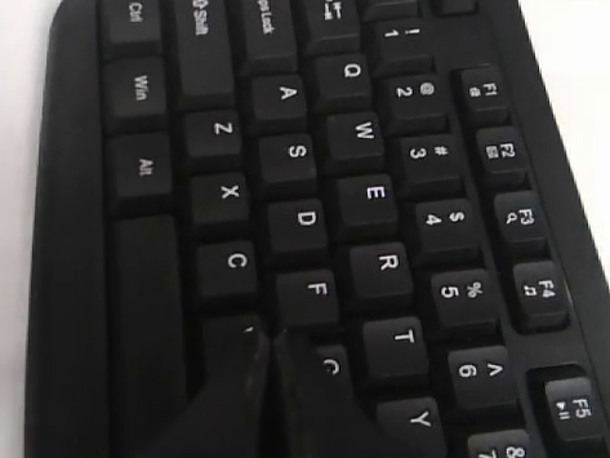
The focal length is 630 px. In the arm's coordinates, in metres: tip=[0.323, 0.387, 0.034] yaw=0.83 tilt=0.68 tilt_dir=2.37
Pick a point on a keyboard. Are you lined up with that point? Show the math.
Keyboard: at (316, 149)
Going straight down, the gripper lands at: (262, 418)
Error right in the picture ~ 0.014 m
Error up in the picture ~ 0.071 m
Picture right, in the arm's axes = (cos(yaw), sin(yaw)) = (cos(0.83), sin(0.83)) = (0.675, 0.738)
Picture up, in the arm's axes = (-sin(yaw), cos(yaw)) = (-0.738, 0.675)
Move = error right * picture right + error up * picture up = 0.014 * (0.675, 0.738) + 0.071 * (-0.738, 0.675) = (-0.043, 0.058) m
Target = tip + move = (0.323, 0.387) + (-0.043, 0.058) = (0.280, 0.445) m
Length of the move = sqrt((-0.043)**2 + 0.058**2) = 0.072 m
Lined up (within 0.02 m)? 0.072 >= 0.02, so no
